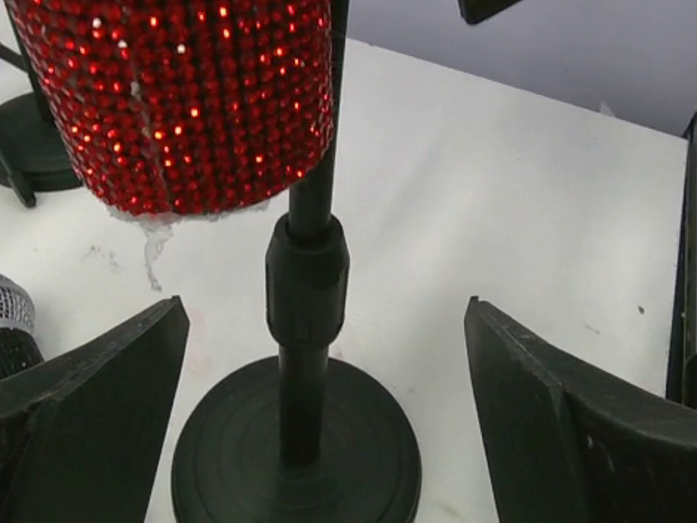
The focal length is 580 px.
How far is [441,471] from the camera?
0.886 ft

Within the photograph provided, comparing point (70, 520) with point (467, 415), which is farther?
point (467, 415)

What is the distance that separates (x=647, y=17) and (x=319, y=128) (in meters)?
0.517

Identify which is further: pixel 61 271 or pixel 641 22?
pixel 641 22

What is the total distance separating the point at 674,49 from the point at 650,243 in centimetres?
21.6

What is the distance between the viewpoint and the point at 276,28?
2.68 inches

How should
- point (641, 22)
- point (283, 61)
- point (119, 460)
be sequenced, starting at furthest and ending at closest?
point (641, 22)
point (119, 460)
point (283, 61)

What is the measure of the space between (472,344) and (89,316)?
240 millimetres

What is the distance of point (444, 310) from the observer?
1.104ft

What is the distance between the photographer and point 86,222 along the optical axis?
36.1 centimetres

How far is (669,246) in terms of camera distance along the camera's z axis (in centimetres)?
39.1

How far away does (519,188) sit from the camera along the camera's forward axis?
42.2cm

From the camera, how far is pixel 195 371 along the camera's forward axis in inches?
11.64

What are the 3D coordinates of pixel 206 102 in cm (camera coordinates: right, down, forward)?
(-1.7, -1.9, 6.8)

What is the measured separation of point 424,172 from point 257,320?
178mm

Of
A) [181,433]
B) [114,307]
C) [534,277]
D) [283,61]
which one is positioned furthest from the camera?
[534,277]

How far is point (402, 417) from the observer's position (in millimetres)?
278

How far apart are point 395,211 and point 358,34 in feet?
0.956

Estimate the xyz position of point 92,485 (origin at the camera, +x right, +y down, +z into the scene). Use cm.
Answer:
(-4.3, 3.8, 9.8)

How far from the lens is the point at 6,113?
0.403 m

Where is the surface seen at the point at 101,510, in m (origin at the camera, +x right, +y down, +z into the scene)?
(-0.043, 0.044, 0.102)

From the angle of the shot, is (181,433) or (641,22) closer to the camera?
(181,433)

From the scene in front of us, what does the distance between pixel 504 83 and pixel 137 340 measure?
0.533m
